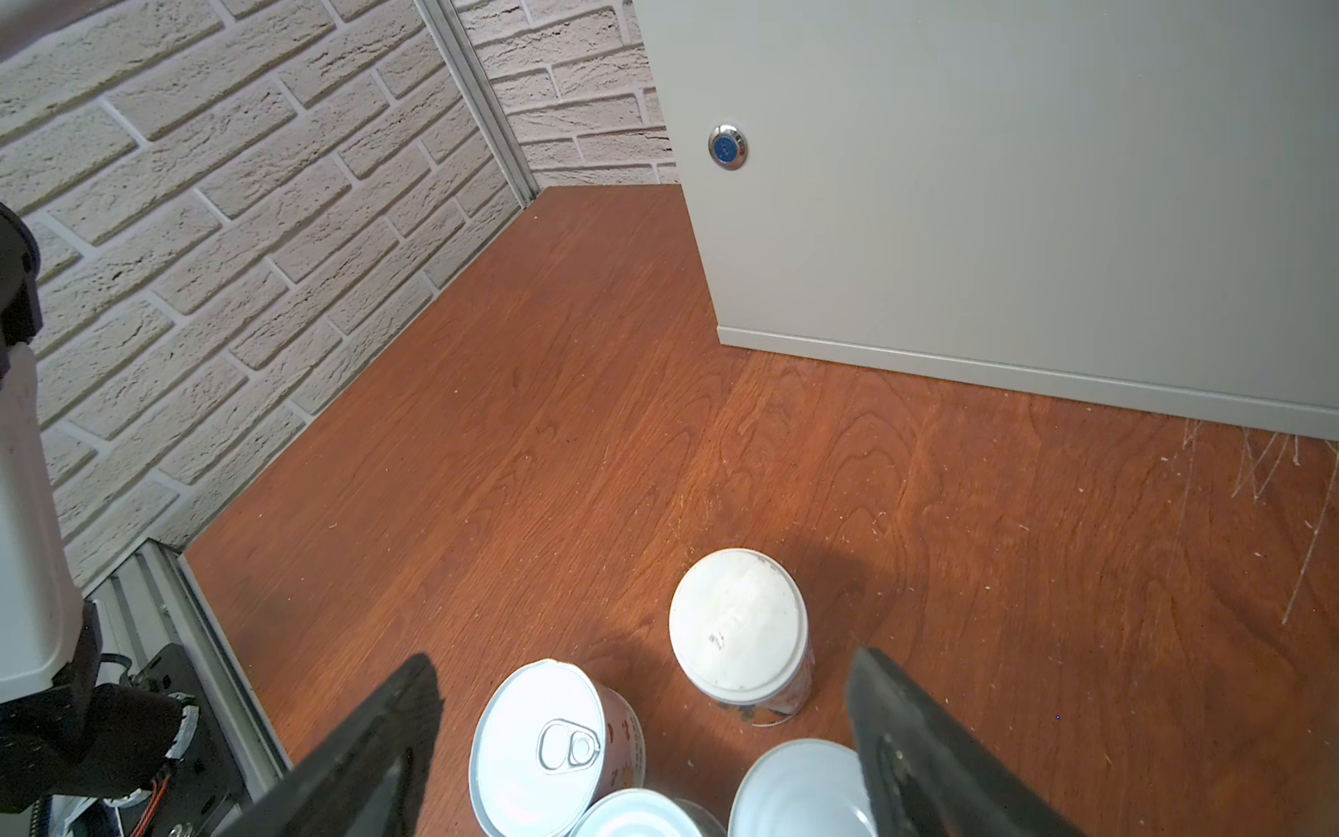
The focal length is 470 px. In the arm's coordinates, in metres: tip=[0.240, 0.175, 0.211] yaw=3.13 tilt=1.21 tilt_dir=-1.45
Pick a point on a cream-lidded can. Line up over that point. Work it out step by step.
Cream-lidded can: pixel (736, 608)
Spot straight below the gripper: (752, 765)
Gap right in the image ~ 0.003 m
Gap up in the image ~ 0.057 m
Image right, in the arm's axes = (cos(yaw), sin(yaw)) = (cos(3.13), sin(3.13)) = (-1.000, 0.012)
Image up, in the arm's axes = (-sin(yaw), cos(yaw)) = (-0.012, -1.000)
Move = gap right * image right + gap up * image up = 0.003 * (-1.000, 0.012) + 0.057 * (-0.012, -1.000) = (-0.004, -0.057) m
New position = tip + move = (0.240, 0.175) + (-0.004, -0.057) = (0.236, 0.118) m
Length of the move = sqrt((-0.004)**2 + (-0.057)**2) = 0.057 m
Lined up already (within 0.02 m)? 0.057 >= 0.02, so no
